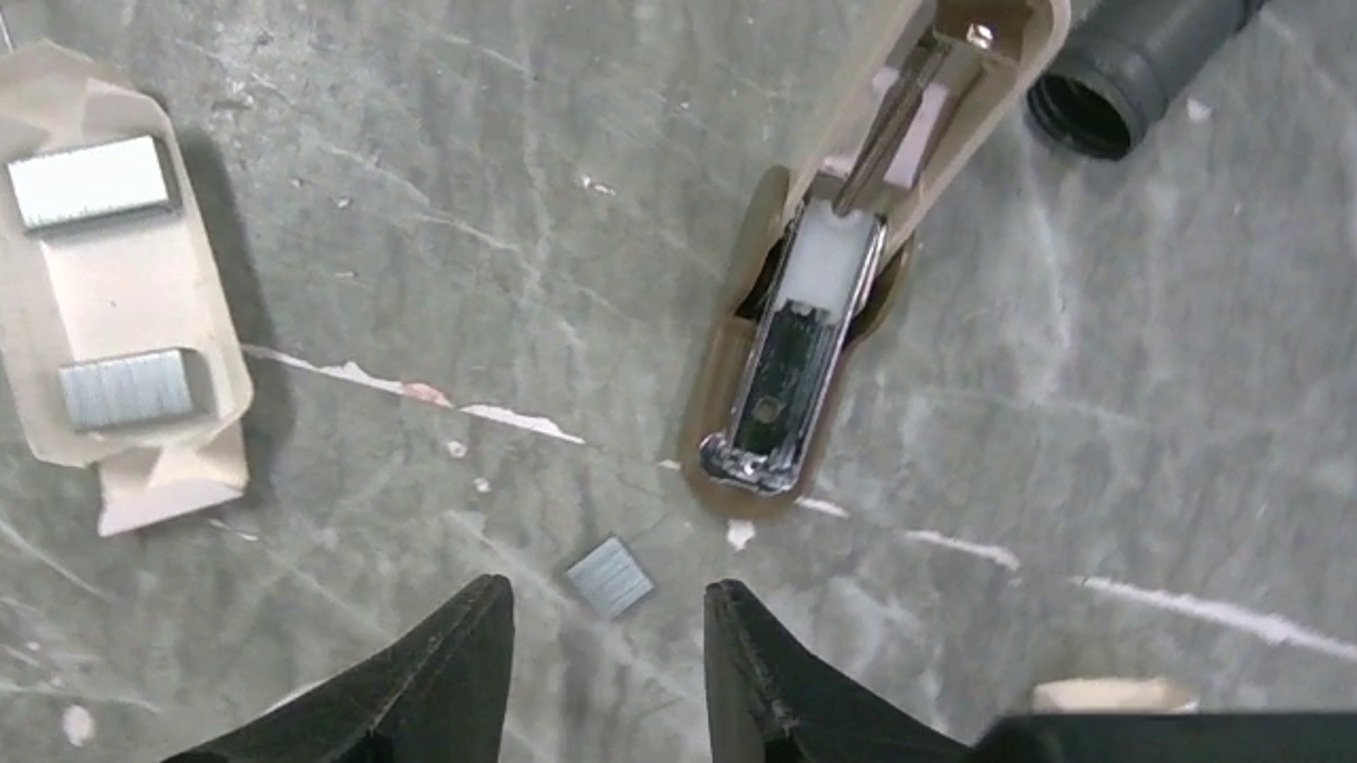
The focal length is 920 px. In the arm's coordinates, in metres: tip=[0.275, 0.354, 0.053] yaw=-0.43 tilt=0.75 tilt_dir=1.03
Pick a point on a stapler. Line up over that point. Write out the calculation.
Stapler: pixel (953, 47)
Going straight down, the gripper lands at: (596, 555)
Error right in the picture ~ 0.047 m
Error up in the picture ~ 0.081 m
Picture right, in the arm's axes = (cos(yaw), sin(yaw)) = (cos(-0.43), sin(-0.43)) = (0.909, -0.417)
Picture up, in the arm's axes = (-sin(yaw), cos(yaw)) = (0.417, 0.909)
Move = error right * picture right + error up * picture up = 0.047 * (0.909, -0.417) + 0.081 * (0.417, 0.909) = (0.077, 0.054) m
Goal = tip + move = (0.275, 0.354) + (0.077, 0.054) = (0.352, 0.408) m
Distance to move = sqrt(0.077**2 + 0.054**2) = 0.094 m
Lined up before the move (within 0.02 m)? 0.094 >= 0.02, so no
